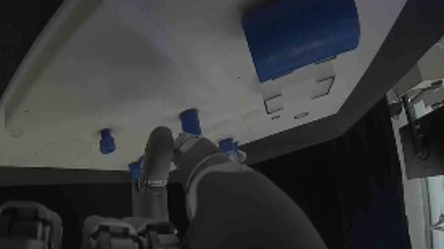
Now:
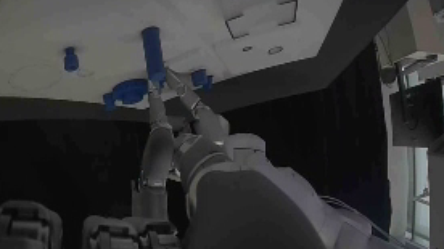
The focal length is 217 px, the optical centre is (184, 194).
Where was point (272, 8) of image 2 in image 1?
[310, 85]
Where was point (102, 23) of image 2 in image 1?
[142, 106]
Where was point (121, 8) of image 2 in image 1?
[164, 93]
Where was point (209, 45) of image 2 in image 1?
[240, 117]
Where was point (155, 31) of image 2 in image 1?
[194, 112]
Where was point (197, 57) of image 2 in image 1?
[226, 127]
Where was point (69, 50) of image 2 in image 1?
[105, 132]
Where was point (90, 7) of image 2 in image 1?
[133, 92]
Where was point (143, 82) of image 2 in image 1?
hidden
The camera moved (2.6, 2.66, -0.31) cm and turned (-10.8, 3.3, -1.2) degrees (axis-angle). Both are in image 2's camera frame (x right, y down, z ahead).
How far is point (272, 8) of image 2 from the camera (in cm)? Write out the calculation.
Match in image 1: (310, 85)
Lens distortion: too large to triangulate
Depth by eye ~ 15.7 cm
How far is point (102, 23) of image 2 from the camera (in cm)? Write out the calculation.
Match in image 1: (142, 106)
Lens distortion: too large to triangulate
Depth by eye ~ 14.2 cm
